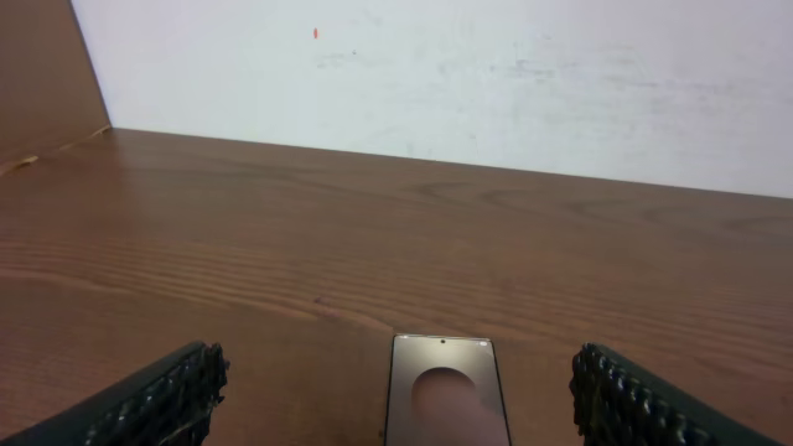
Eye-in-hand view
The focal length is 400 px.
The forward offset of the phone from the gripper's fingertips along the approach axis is 0.114 metres.
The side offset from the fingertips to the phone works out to 0.030 metres to the right.
